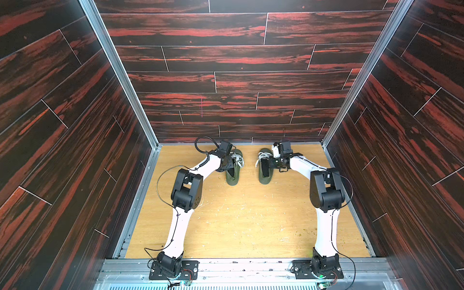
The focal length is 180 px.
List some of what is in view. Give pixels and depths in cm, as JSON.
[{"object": "front aluminium frame rail", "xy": [214, 274], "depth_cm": 75.2}]
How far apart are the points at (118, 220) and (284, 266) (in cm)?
81.1
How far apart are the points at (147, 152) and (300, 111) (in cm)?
100.2
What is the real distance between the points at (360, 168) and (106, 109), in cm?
125.8
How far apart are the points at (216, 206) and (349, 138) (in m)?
0.83
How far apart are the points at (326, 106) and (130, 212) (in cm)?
125.2
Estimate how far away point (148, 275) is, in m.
0.73
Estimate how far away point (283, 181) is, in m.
1.03
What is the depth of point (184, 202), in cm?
61.3
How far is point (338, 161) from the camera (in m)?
1.12
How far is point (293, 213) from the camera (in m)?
0.92
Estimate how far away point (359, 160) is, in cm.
91.9
